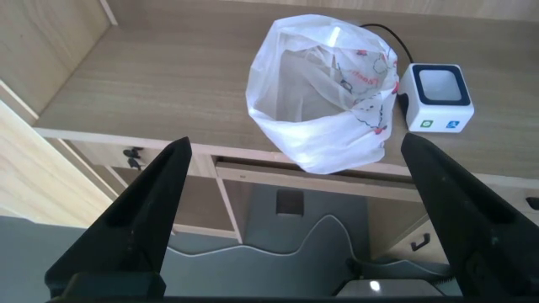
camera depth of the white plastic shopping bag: 53.8 centimetres
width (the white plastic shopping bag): 24.9 centimetres
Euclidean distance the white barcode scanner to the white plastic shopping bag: 19.4 centimetres
